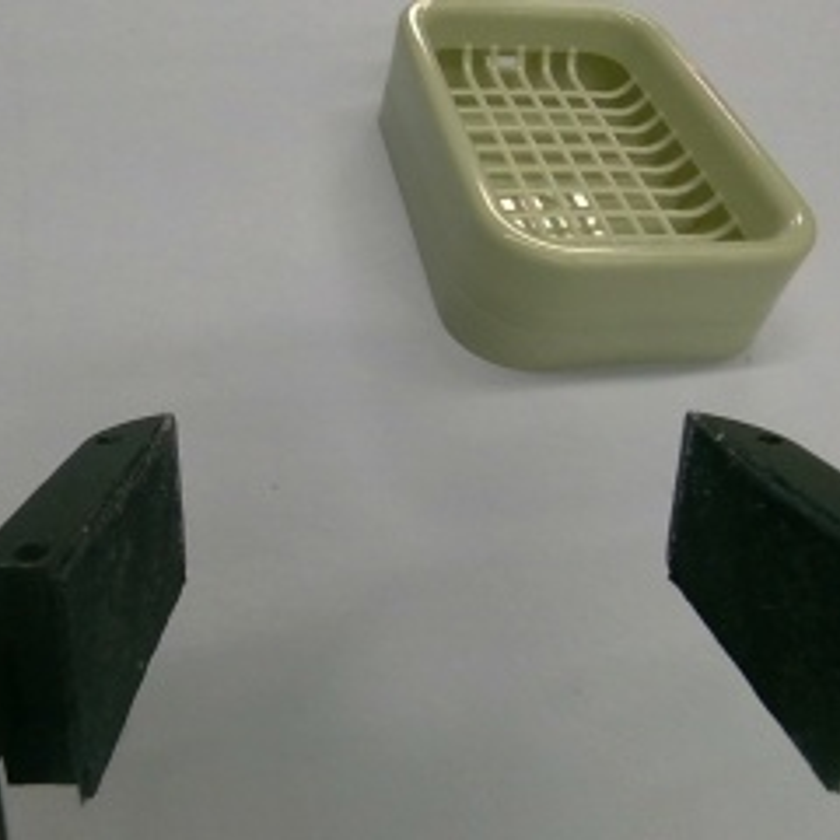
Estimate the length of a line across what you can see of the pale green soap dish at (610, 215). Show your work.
Physical size ≈ 9.8 cm
Edge pixels: (400, 183), (789, 183)
Apparent size = 789 - 400 = 389 px
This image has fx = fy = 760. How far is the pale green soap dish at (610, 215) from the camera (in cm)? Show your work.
Depth = focal length × physical size / apparent size = 760 × 9.8 / 389 = 19.1 cm
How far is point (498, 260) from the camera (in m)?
0.167
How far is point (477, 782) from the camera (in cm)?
12.7
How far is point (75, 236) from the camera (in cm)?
19.8
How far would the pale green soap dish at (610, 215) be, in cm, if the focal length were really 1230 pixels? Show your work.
Depth = focal length × physical size / apparent size = 1230 × 9.8 / 389 = 31.0 cm
